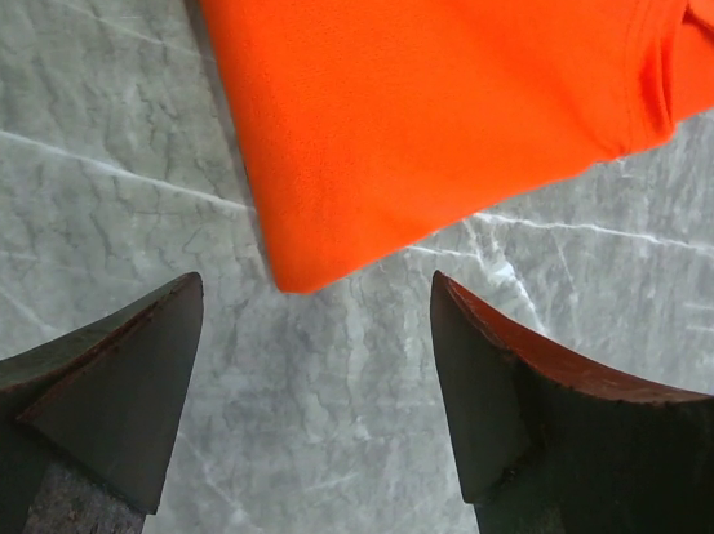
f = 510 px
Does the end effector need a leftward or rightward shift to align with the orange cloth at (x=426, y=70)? Right.
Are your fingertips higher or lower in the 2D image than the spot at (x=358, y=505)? Higher.
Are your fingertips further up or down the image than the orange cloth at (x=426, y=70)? Down.
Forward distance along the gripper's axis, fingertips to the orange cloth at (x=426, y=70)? Approx. 73 mm.
